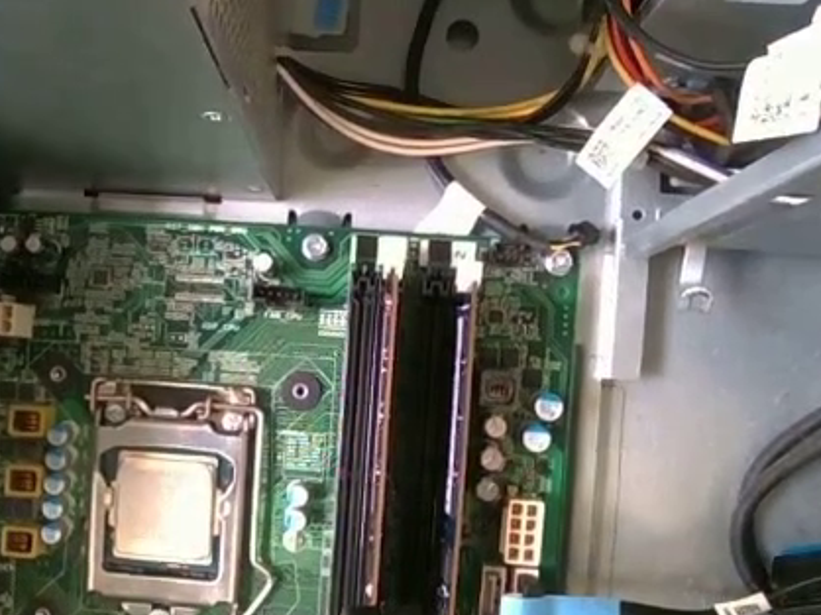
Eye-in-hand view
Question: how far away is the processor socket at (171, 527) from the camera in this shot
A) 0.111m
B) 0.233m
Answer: B

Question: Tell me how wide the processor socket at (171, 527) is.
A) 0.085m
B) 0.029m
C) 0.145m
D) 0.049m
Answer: D

